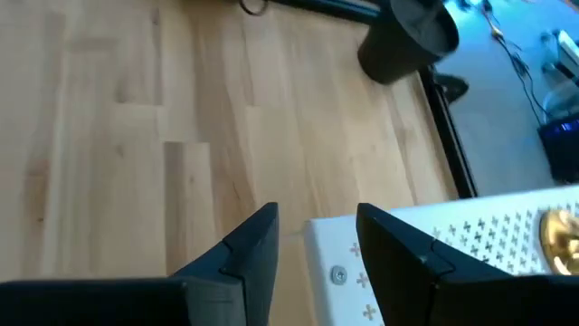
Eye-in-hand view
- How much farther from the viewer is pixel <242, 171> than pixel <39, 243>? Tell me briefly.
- The additional distance from the camera to pixel <242, 171>, beyond pixel <39, 243>, is 8.8 cm.
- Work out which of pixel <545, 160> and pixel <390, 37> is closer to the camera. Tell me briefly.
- Comparing how far pixel <545, 160> and pixel <390, 37> are from the camera, the nearer is pixel <390, 37>.
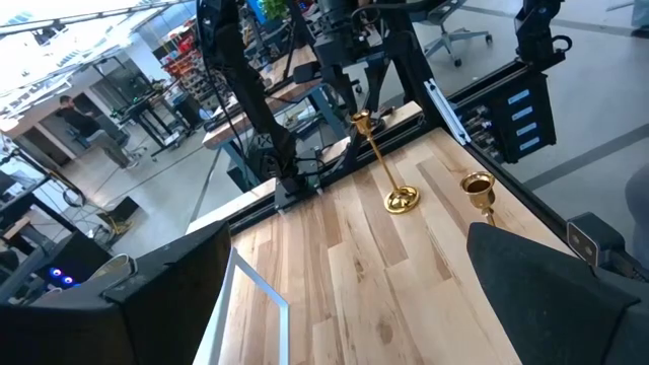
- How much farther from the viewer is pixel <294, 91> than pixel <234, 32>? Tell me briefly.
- The additional distance from the camera to pixel <294, 91>, beyond pixel <234, 32>, is 103.0 cm.
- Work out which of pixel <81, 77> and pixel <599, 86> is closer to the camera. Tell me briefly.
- Comparing how far pixel <81, 77> and pixel <599, 86> are from the camera, the nearer is pixel <599, 86>.
